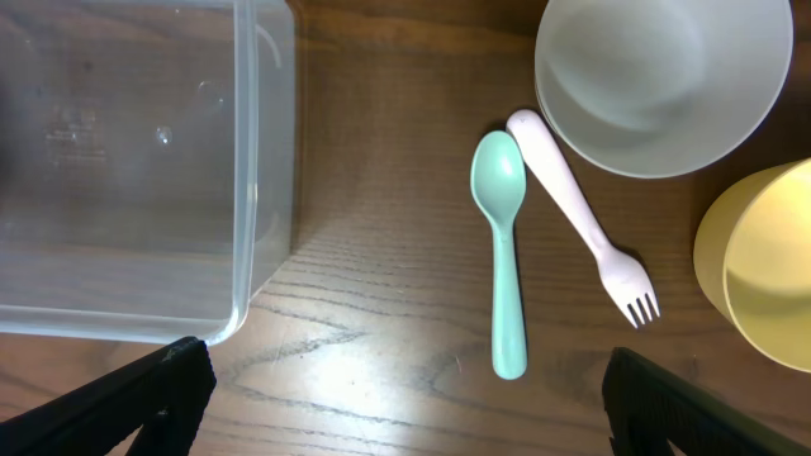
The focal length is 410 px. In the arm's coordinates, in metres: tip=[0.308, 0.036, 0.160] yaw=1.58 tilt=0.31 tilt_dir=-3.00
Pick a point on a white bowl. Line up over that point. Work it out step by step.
White bowl: pixel (659, 76)
Where the gripper would land: (414, 248)
Offset right in the picture ≈ 0.143 m
Offset up in the picture ≈ 0.106 m
Picture right, in the arm's axes = (cos(yaw), sin(yaw)) = (cos(1.58), sin(1.58)) = (-0.009, 1.000)
Picture up, in the arm's axes = (-sin(yaw), cos(yaw)) = (-1.000, -0.009)
Move = offset right × picture right + offset up × picture up = 0.143 × (-0.009, 1.000) + 0.106 × (-1.000, -0.009) = (-0.107, 0.142) m
Goal = tip + move = (0.308, 0.036) + (-0.107, 0.142) = (0.201, 0.178) m
Length of the move = √((-0.107)² + 0.142²) = 0.178 m
Already lined up (within 0.02 m)? 0.178 ≥ 0.02, so no
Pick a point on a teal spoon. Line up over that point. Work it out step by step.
Teal spoon: pixel (503, 255)
Where the gripper would land: (414, 248)
Offset right in the picture ≈ 0.056 m
Offset up in the picture ≈ -0.004 m
Picture right, in the arm's axes = (cos(yaw), sin(yaw)) = (cos(1.58), sin(1.58)) = (-0.009, 1.000)
Picture up, in the arm's axes = (-sin(yaw), cos(yaw)) = (-1.000, -0.009)
Move = offset right × picture right + offset up × picture up = 0.056 × (-0.009, 1.000) + (-0.004) × (-1.000, -0.009) = (0.003, 0.056) m
Goal = tip + move = (0.308, 0.036) + (0.003, 0.056) = (0.311, 0.092) m
Length of the move = √(0.003² + 0.056²) = 0.056 m
Already lined up (within 0.02 m)? 0.056 ≥ 0.02, so no
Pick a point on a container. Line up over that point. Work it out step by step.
Container: pixel (273, 166)
Where the gripper would land: (414, 248)
Offset right in the picture ≈ -0.091 m
Offset up in the picture ≈ 0.052 m
Picture right, in the arm's axes = (cos(yaw), sin(yaw)) = (cos(1.58), sin(1.58)) = (-0.009, 1.000)
Picture up, in the arm's axes = (-sin(yaw), cos(yaw)) = (-1.000, -0.009)
Move = offset right × picture right + offset up × picture up = -0.091 × (-0.009, 1.000) + 0.052 × (-1.000, -0.009) = (-0.051, -0.091) m
Goal = tip + move = (0.308, 0.036) + (-0.051, -0.091) = (0.257, -0.055) m
Length of the move = √((-0.051)² + (-0.091)²) = 0.104 m
Already lined up (within 0.02 m)? 0.104 ≥ 0.02, so no
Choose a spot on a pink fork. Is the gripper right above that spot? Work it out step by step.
Pink fork: pixel (583, 215)
Where the gripper would land: (414, 248)
Offset right in the picture ≈ 0.104 m
Offset up in the picture ≈ 0.023 m
Picture right, in the arm's axes = (cos(yaw), sin(yaw)) = (cos(1.58), sin(1.58)) = (-0.009, 1.000)
Picture up, in the arm's axes = (-sin(yaw), cos(yaw)) = (-1.000, -0.009)
Move = offset right × picture right + offset up × picture up = 0.104 × (-0.009, 1.000) + 0.023 × (-1.000, -0.009) = (-0.024, 0.104) m
Goal = tip + move = (0.308, 0.036) + (-0.024, 0.104) = (0.284, 0.140) m
Length of the move = √((-0.024)² + 0.104²) = 0.107 m
Lined up (within 0.02 m)? 0.107 ≥ 0.02, so no
